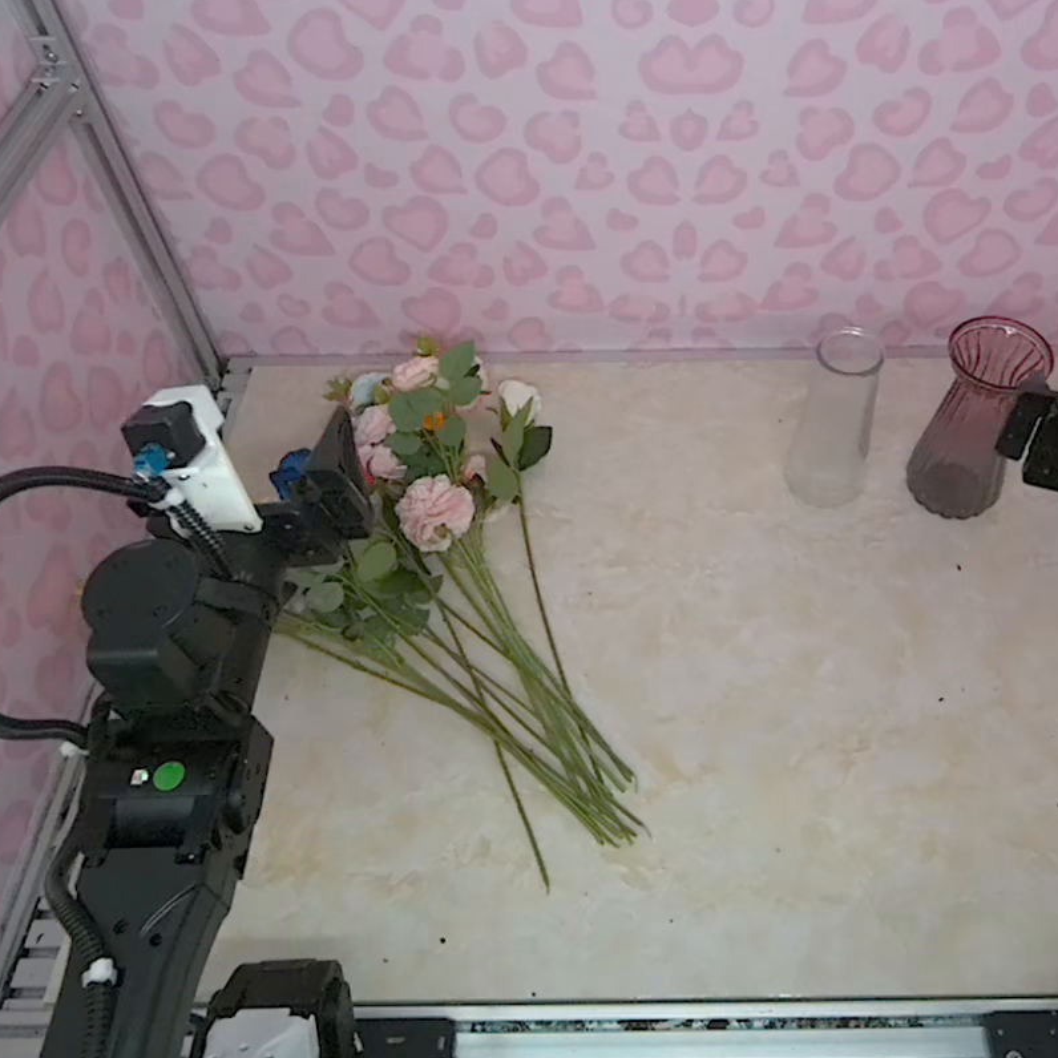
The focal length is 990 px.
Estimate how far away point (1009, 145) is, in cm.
104.9
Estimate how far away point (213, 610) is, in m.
0.514
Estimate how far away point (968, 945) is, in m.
0.813
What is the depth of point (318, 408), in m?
1.198
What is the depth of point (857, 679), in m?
0.960
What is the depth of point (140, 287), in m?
1.130
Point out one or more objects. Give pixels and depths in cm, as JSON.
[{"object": "pink rose spray stem", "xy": [456, 641], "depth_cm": 96.7}, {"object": "clear glass vase", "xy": [823, 471], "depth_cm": 112.0}]
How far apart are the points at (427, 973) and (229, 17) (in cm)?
86.7
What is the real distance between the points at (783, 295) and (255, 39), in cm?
63.8
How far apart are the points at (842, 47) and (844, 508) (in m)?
0.472
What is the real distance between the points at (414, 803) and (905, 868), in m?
0.431
